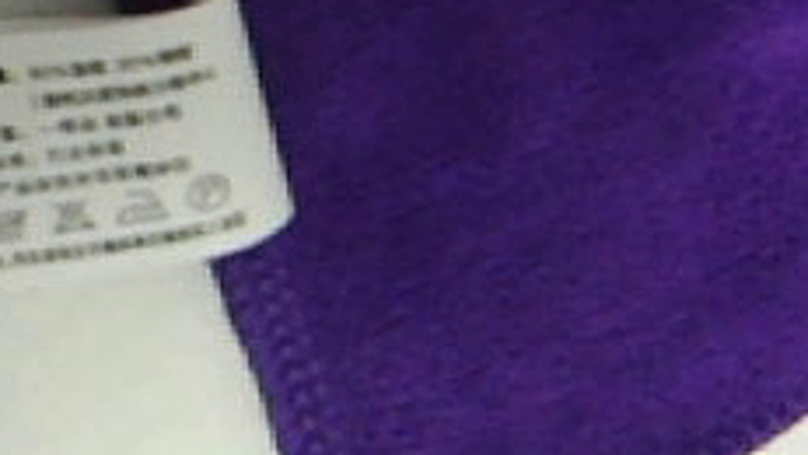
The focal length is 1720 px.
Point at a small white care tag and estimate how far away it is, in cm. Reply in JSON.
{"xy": [106, 145], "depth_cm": 15.1}
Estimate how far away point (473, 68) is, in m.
0.17
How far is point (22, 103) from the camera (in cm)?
14.8
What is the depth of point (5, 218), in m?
0.15
